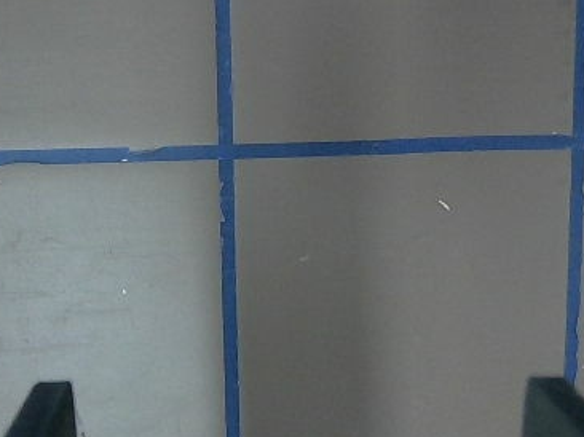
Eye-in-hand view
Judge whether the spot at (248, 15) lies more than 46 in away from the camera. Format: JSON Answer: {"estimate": false}
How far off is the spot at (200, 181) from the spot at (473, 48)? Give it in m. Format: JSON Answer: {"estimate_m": 0.202}
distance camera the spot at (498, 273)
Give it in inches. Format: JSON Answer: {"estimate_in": 20.7}
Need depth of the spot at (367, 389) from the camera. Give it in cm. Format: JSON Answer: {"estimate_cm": 52.7}
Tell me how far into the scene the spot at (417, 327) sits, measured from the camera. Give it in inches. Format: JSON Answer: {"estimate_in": 20.7}
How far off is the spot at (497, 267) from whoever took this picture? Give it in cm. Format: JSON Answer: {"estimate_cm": 52.6}
